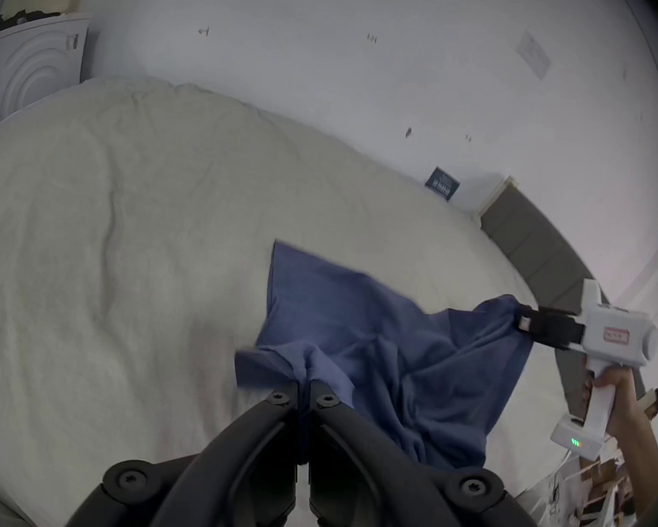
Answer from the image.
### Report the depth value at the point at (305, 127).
83.5 cm

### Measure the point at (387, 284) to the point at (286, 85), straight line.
90.8 cm

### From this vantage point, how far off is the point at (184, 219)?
27.0 cm

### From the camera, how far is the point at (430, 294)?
43.3 cm

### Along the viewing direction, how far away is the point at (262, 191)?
38.8 cm

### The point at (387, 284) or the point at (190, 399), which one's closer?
The point at (190, 399)

